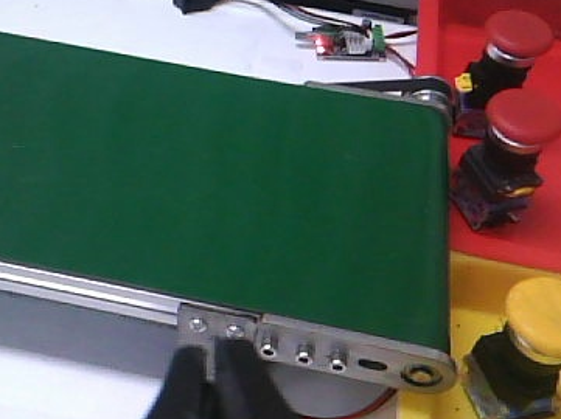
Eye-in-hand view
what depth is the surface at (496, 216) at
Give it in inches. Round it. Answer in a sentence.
Seen from the camera, the surface at (496, 216) lies at a depth of 17 inches.
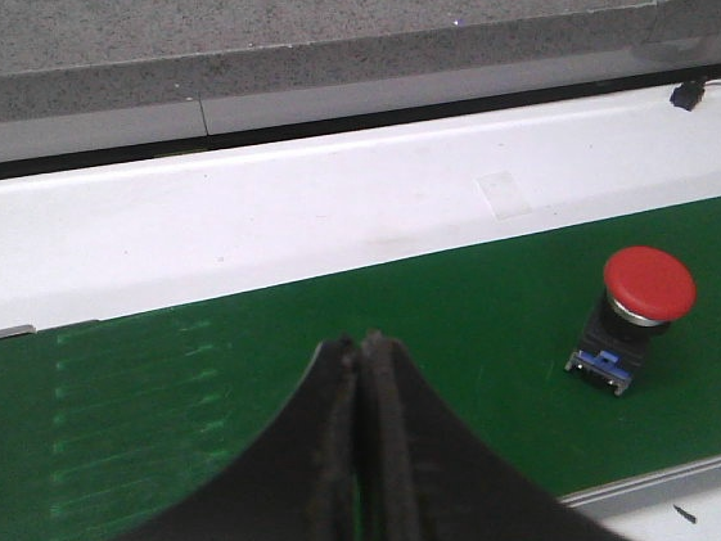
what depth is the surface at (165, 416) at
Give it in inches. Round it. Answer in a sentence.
Seen from the camera, the surface at (165, 416) lies at a depth of 12 inches.
